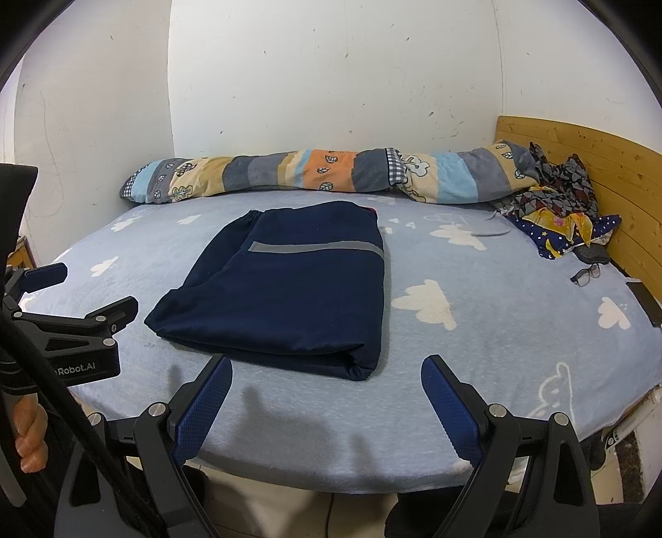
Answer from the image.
Estimate how far from the lens the spot at pixel (343, 415) is. Use a full sentence.
From the lens, the spot at pixel (343, 415) is about 8.5 inches away.

Compare the depth of the spot at pixel (372, 123) and the spot at pixel (434, 421). Which is farther? Use a full sentence.
In this photo, of the spot at pixel (372, 123) and the spot at pixel (434, 421), the more distant one is the spot at pixel (372, 123).

What is the distance between the camera and the spot at pixel (372, 478)? Use a full sentence.
The range from the camera to the spot at pixel (372, 478) is 6.8 inches.

